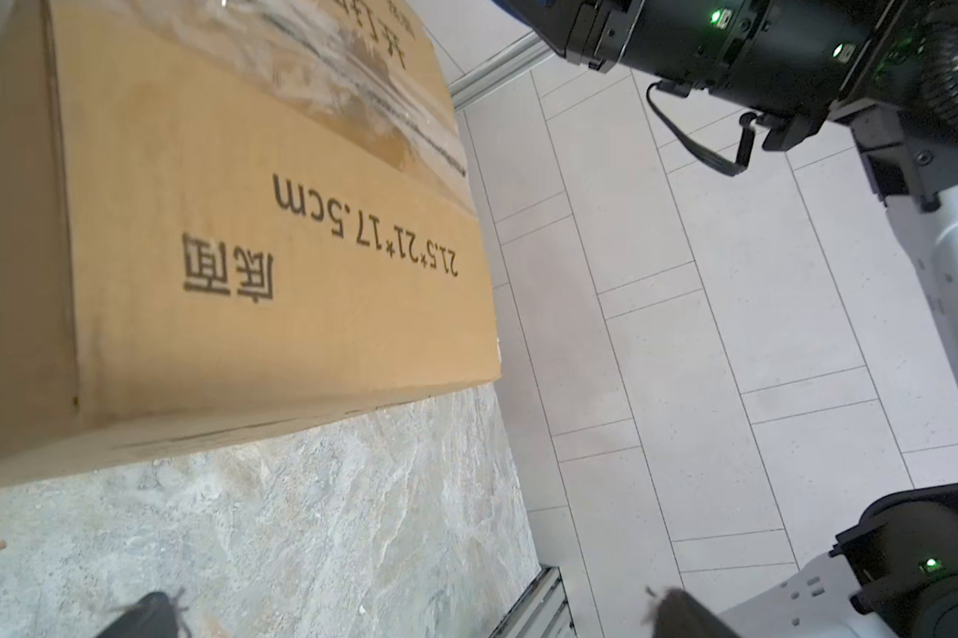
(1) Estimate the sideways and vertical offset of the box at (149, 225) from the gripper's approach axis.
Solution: left: 5.5 cm; up: 5.9 cm
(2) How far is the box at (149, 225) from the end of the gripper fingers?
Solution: about 9.2 cm
